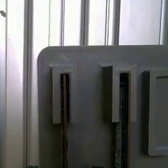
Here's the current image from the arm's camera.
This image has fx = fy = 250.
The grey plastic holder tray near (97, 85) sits 6.7 inches from the camera.
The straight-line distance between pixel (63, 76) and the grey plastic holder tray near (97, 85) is 1.1 inches.
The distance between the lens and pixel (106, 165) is 6.8 inches.
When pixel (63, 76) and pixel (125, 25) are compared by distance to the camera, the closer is pixel (63, 76).
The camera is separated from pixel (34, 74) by 6.8 inches.
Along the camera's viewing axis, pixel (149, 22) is 7.3 inches out.
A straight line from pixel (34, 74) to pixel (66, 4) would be 2.1 inches long.
